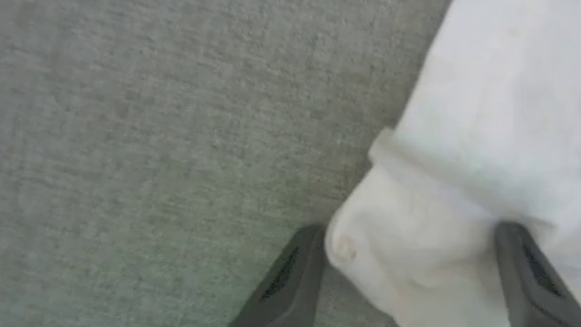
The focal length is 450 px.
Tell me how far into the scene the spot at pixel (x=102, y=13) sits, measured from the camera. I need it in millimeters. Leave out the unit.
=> 104
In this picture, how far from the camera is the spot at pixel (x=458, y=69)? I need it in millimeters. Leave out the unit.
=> 90
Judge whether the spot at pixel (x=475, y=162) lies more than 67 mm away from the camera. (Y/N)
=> Y
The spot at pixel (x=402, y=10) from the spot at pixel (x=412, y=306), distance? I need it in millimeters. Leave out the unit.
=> 63
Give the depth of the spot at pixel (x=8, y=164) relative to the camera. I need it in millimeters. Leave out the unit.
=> 106
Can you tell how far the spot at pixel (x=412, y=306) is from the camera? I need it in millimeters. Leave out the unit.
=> 91
